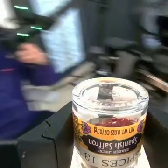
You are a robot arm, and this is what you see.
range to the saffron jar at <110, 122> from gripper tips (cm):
4.0
